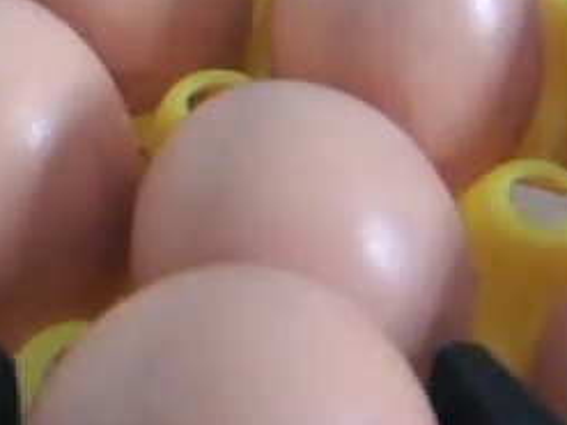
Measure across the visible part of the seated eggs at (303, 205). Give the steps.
Physical span ~ 3.7 cm
Opposite edges: (153, 165), (465, 250)
Apparent span = sqrt((465 - 153)**2 + (250 - 165)**2) = 323 px
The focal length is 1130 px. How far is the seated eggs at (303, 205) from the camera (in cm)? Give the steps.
Depth = focal length * physical span / apparent span = 1130 * 3.7 / 323 = 12.9 cm
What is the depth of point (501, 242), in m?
0.147
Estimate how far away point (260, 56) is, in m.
0.179
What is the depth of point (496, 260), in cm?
14.8
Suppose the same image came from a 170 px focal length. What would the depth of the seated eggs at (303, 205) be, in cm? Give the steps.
Depth = focal length * physical span / apparent span = 170 * 3.7 / 323 = 1.9 cm
